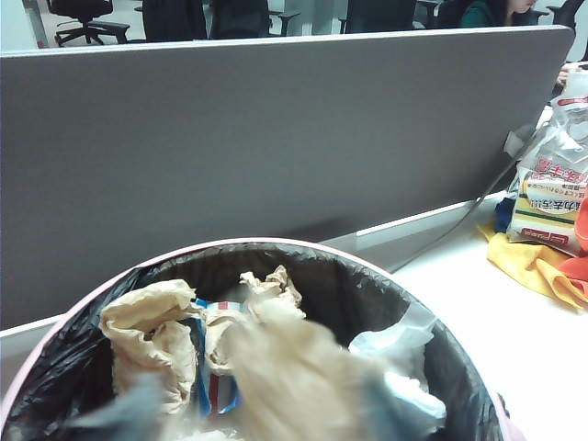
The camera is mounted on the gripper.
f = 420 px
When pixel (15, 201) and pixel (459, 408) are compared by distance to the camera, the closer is pixel (459, 408).
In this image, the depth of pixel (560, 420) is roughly 496 mm.
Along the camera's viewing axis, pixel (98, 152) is 443 mm out.
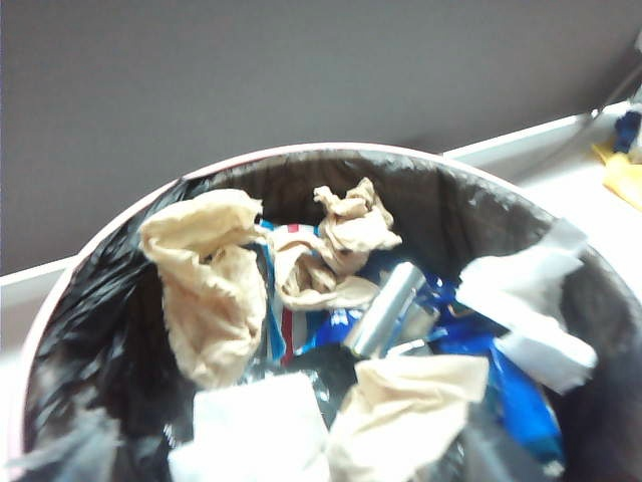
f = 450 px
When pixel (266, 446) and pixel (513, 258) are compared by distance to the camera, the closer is pixel (266, 446).
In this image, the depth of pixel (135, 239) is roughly 202 mm.
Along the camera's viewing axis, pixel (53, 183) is 441 mm out.
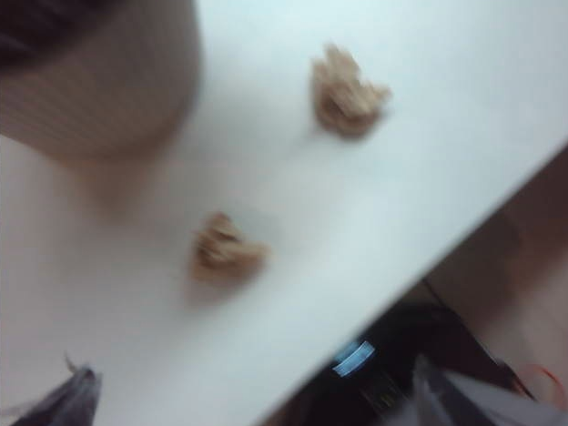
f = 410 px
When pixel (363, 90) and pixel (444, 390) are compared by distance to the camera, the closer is pixel (444, 390).
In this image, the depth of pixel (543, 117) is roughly 403 mm.
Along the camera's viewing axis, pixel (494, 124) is 398 mm out.
